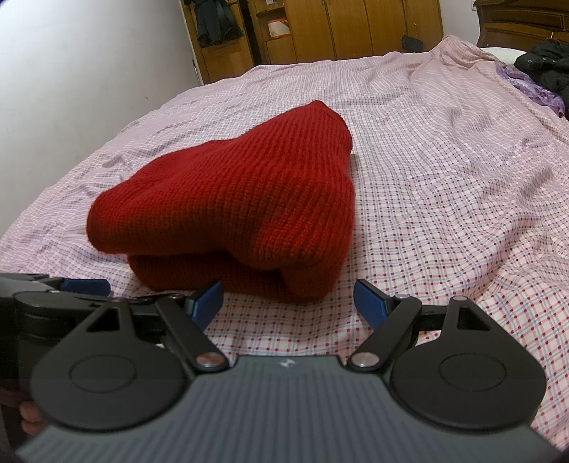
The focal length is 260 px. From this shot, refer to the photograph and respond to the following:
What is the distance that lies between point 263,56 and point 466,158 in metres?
3.33

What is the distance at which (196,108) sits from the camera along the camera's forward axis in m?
0.86

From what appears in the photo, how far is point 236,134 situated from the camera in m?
0.50

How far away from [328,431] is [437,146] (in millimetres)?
348

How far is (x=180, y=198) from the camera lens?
15.1cm

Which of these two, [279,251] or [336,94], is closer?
[279,251]

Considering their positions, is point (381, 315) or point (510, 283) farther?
point (510, 283)

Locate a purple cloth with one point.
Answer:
(530, 85)

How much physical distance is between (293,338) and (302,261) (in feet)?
0.18

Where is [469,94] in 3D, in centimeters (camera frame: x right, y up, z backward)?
(43.2, 29.6, -47.5)

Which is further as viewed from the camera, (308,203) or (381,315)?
(308,203)

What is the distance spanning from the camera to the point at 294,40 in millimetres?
2322

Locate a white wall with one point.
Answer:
[71,71]

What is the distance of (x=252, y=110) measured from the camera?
0.63m

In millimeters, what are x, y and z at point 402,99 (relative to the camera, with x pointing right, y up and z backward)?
(241, 254, -490)

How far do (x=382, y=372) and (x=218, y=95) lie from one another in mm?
1107

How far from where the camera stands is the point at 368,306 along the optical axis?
11.0 centimetres

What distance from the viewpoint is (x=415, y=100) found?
18.91 inches

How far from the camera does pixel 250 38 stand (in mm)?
2780
